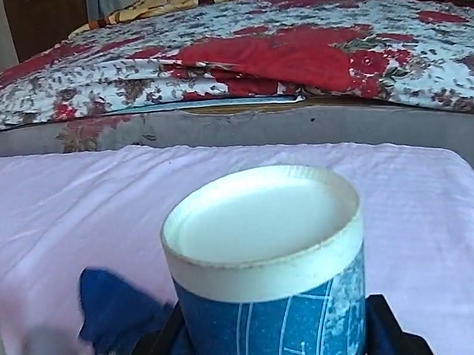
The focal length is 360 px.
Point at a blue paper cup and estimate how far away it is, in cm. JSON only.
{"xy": [265, 258], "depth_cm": 7.4}
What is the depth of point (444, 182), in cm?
34.4
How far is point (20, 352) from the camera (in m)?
0.23
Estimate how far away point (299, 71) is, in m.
0.45
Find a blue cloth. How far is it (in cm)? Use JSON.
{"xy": [118, 311], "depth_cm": 20.5}
